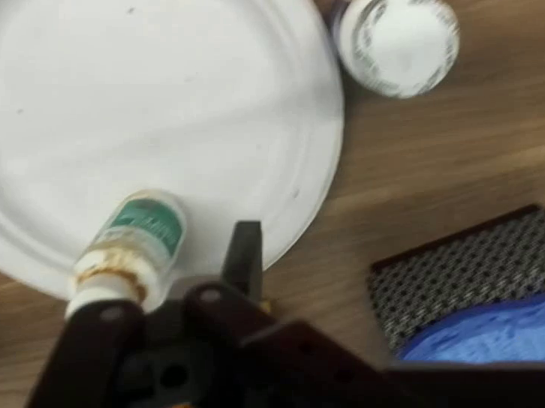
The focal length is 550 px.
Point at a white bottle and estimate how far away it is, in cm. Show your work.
Position in the image: (121, 268)
Endpoints: (89, 245), (169, 271)
Size in pixels = √((169 − 89)² + (271 − 245)²) = 84 px
Actual size ≈ 4.0 cm
Depth = focal length × actual size ÷ size in pixels = 550 × 4.0 ÷ 84 = 26.2 cm
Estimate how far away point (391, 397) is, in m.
0.078
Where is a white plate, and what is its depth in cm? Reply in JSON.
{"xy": [115, 69], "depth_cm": 28.8}
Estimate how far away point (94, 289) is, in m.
0.239
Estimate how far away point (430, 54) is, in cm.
21.1
